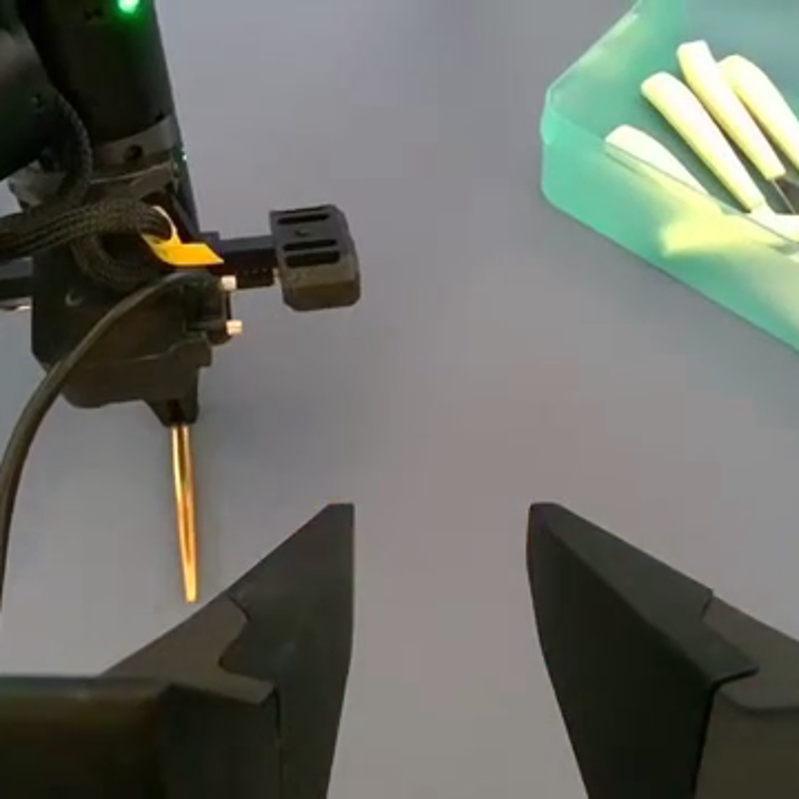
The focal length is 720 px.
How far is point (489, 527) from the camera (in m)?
0.359
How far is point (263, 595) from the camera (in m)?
0.073
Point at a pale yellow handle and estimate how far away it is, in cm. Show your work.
Pixel: (669, 96)
Opposite edges: (652, 75), (767, 207)
Size in pixels = sqrt((767 - 652)**2 + (207 - 75)**2) = 175 px
Real size ~ 11.1 cm
Depth = focal length * real size / size in pixels = 720 * 11.1 / 175 = 45.7 cm
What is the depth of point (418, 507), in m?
0.363
